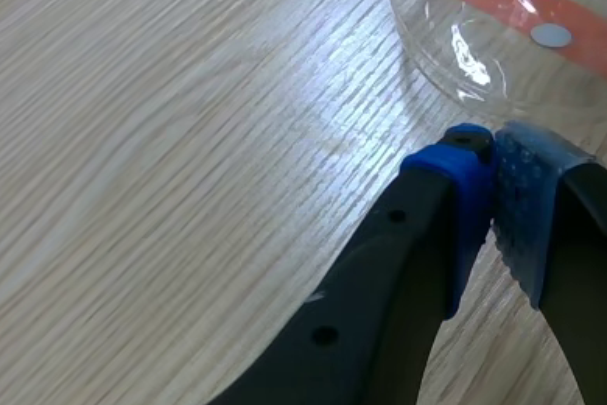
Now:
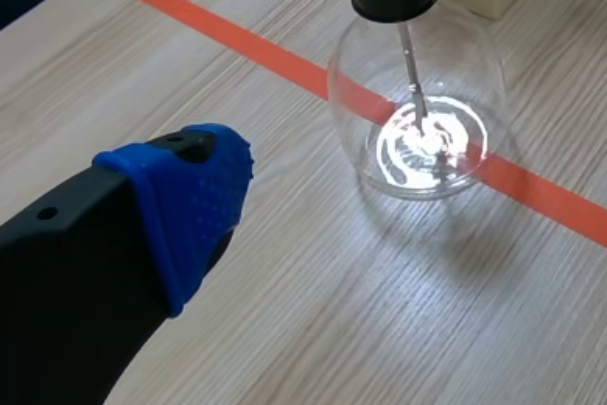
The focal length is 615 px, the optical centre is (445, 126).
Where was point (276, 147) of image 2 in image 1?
[237, 9]
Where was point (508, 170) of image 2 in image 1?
out of view
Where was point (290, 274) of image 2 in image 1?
[271, 275]
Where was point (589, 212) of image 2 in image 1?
out of view
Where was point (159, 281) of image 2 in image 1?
on the gripper
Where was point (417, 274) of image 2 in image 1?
hidden
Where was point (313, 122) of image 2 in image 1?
out of view
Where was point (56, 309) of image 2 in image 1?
on the gripper
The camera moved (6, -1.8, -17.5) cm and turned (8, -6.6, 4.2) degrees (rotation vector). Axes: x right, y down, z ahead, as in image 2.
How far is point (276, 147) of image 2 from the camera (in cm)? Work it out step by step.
Match in image 1: (237, 9)
Lens distortion: small
With the camera's turn undone = (237, 9) rotated by (-8, 6.6, -4.2) degrees = (311, 111)
Parallax in y = 111 - 147 = -36 px
Pixels from centre = 111 - 126 = -15 px
Depth = (focal length * move down - pixels from centre * move ahead) / parallax = (615 * (-1.8) - (-15) * (-17.5)) / (-36) = (-1107 - 262.5) / (-36) = -1369.5 / (-36) = 38.0 cm
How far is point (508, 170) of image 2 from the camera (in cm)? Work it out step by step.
Match in image 1: out of view, so can't triangulate
Depth ~ 34.5 cm
